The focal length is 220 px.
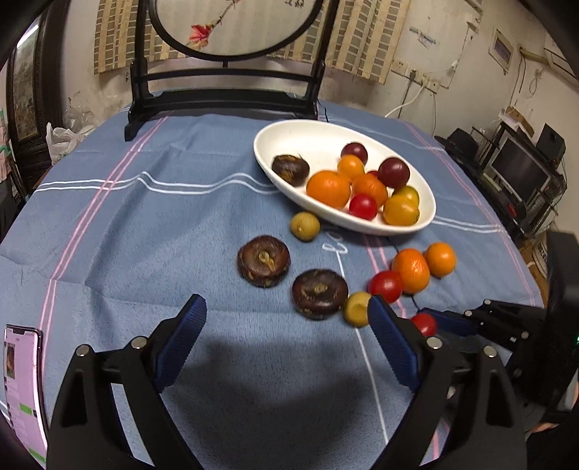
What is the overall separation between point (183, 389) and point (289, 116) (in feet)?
1.574

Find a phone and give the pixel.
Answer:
(22,380)

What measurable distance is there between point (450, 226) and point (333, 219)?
0.757 feet

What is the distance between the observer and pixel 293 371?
0.130 m

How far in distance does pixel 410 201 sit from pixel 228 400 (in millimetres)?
244

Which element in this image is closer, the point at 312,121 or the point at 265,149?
the point at 265,149

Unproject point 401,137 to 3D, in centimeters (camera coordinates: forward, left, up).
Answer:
(50.5, -31.4, 27.6)

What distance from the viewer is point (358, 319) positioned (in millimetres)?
149

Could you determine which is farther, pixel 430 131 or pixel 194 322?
pixel 430 131

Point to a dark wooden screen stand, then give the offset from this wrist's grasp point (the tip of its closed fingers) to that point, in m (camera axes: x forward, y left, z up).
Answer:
[224,98], offset (0.216, 0.115, 0.297)

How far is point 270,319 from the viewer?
0.504 ft

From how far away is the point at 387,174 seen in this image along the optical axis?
22.8cm

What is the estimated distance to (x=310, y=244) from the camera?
204mm

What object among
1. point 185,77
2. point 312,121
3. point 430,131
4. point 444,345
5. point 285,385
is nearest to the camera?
point 444,345

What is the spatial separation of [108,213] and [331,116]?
0.497 meters

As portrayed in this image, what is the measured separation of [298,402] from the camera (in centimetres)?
11.5

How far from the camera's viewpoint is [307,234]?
197 millimetres

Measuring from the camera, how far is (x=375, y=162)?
13.19 inches

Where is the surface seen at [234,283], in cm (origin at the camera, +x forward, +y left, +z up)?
(16.8, 4.0, -3.6)
